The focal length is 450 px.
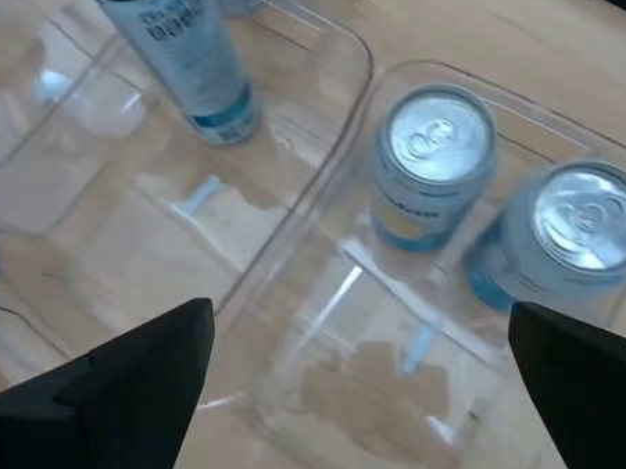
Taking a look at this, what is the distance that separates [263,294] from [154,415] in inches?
10.16

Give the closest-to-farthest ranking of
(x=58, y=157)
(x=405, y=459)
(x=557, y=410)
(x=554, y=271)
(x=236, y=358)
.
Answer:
(x=557, y=410)
(x=554, y=271)
(x=405, y=459)
(x=236, y=358)
(x=58, y=157)

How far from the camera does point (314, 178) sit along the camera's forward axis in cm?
35.5

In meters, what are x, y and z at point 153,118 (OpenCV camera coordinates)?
(-0.137, -0.099, 0.386)

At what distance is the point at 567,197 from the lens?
0.663 ft

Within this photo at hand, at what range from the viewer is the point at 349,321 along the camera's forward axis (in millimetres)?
323

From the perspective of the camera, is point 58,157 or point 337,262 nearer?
point 337,262

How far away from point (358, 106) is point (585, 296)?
22.7cm

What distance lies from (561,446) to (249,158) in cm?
31.5

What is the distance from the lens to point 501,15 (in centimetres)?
37.3

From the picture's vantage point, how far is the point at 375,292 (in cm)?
32.6

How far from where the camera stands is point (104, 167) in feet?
1.245

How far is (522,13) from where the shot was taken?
371 mm

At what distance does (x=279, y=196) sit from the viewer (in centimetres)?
35.4

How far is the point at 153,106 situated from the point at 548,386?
380 mm

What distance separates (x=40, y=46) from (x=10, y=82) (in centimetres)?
4.4

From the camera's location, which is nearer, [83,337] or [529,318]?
[529,318]

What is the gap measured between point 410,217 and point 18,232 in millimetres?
323

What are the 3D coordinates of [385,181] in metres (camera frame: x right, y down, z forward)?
(0.037, -0.027, 0.230)

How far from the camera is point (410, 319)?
0.318 m

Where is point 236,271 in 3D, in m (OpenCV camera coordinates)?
(-0.058, 0.028, 0.342)

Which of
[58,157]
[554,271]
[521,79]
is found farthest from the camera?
[58,157]

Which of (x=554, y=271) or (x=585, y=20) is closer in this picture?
(x=554, y=271)
